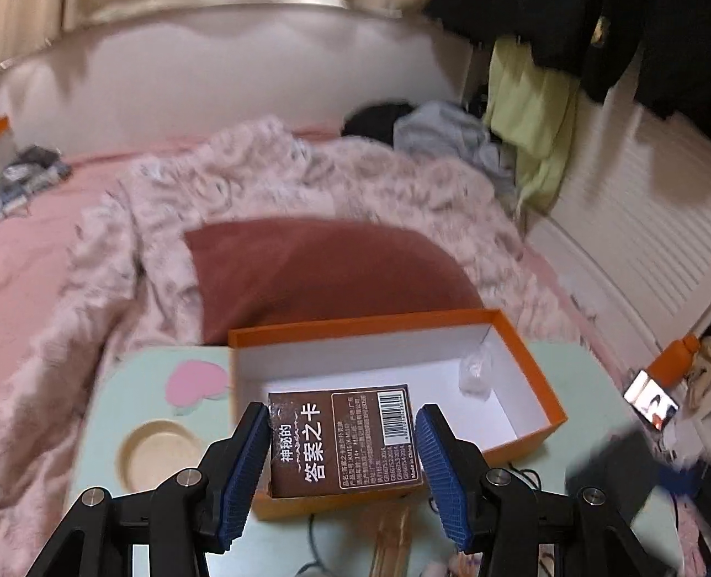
| point <301, 354> z distance from camera (centimeters) | 26.8 |
| pale green table (x, y) | <106, 414> |
| the orange box near <525, 364> depth estimate (centimeters) | 26.8 |
| camera range gap point <436, 109> over the brown card box near <346, 442> (centimeters) | 89.8 |
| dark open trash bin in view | No. |
